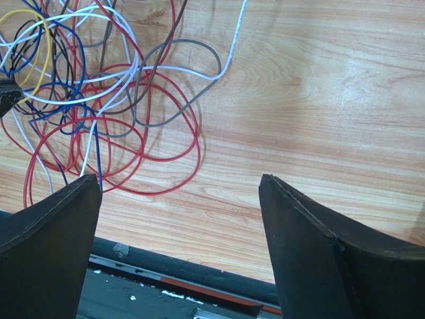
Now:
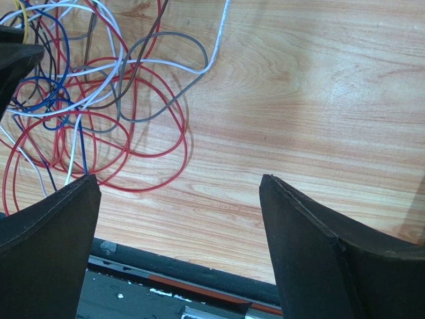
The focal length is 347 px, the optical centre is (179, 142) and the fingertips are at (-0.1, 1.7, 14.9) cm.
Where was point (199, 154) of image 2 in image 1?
[212, 158]
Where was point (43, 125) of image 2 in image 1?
[60, 130]
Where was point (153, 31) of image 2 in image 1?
[167, 39]
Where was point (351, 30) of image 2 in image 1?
[362, 37]
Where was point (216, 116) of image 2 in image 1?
[229, 120]
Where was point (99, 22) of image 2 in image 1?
[114, 30]
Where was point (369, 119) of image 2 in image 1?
[379, 123]
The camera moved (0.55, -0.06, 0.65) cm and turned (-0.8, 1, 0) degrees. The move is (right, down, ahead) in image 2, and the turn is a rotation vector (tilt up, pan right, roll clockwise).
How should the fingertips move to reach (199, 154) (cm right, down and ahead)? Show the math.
In image 1: (212, 158)
Lens distortion: small
With the camera's turn undone = (212, 158) rotated by (0.8, -1, 0) degrees = (206, 153)
Disparity in x = 206 − 199 = 7 px, too small to triangulate
Depth by eye ≈ 26.7 cm
Right of the camera = (x − centre x) × depth ÷ focal length = (199 − 179) × 26.7 ÷ 347 = 1.5 cm
Down from the camera = (y − centre y) × depth ÷ focal length = (154 − 142) × 26.7 ÷ 347 = 0.9 cm
From the fingertips = (right, down, depth) − fingertips = (1.5, 0.9, 26.7) − (-0.1, 1.7, 14.9) = (1.6, -0.8, 11.8) cm
Between the fingers? no
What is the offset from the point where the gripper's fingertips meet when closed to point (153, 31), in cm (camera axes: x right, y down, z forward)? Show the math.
In image 1: (167, 39)
Lens distortion: small
With the camera's turn undone = (167, 39) rotated by (0.8, -1, 0) degrees = (161, 34)
Disparity in x = 161 − 153 = 8 px, too small to triangulate
Depth by eye ≈ 24.6 cm
Right of the camera = (x − centre x) × depth ÷ focal length = (153 − 179) × 24.6 ÷ 347 = -1.8 cm
Down from the camera = (y − centre y) × depth ÷ focal length = (31 − 142) × 24.6 ÷ 347 = -7.9 cm
From the fingertips = (right, down, depth) − fingertips = (-1.8, -7.9, 24.6) − (-0.1, 1.7, 14.9) = (-1.7, -9.6, 9.7) cm
Between the fingers? no
